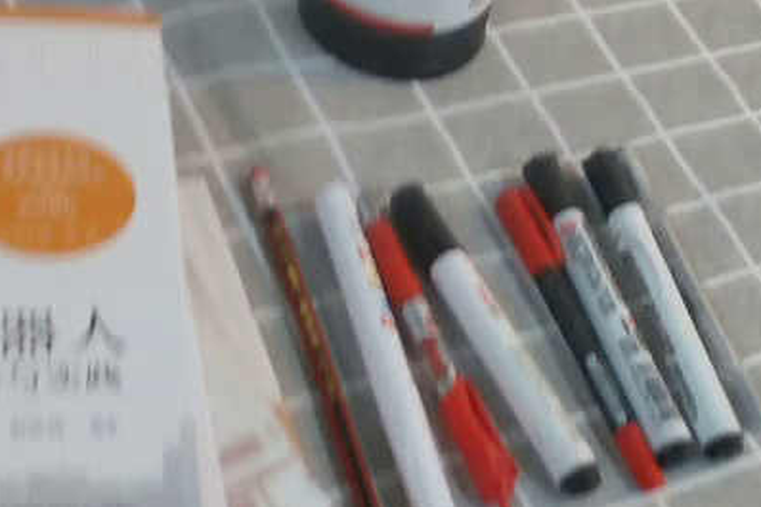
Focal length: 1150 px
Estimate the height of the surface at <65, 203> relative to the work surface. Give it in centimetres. 6.0 cm
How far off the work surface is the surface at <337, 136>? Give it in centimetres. 0.0 cm
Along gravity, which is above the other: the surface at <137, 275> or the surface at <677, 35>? the surface at <137, 275>
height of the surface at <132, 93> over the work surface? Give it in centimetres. 5.9 cm
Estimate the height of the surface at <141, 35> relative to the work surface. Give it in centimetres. 5.9 cm
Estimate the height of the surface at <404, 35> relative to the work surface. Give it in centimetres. 2.1 cm
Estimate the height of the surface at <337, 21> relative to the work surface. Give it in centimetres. 1.7 cm
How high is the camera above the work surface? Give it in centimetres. 34.7 cm
